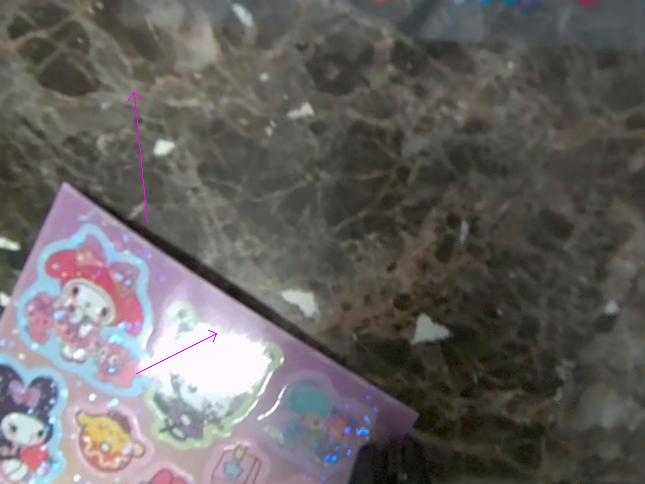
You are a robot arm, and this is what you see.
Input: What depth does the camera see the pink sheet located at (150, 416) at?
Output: About 105 millimeters.
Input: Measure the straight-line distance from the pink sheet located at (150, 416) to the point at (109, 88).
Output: About 67 millimeters.
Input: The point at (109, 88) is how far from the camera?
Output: About 91 millimeters.
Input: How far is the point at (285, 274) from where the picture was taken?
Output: About 93 millimeters.
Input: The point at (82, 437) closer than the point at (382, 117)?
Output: No.
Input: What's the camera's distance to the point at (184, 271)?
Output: About 97 millimeters.
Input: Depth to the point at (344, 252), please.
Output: About 90 millimeters.
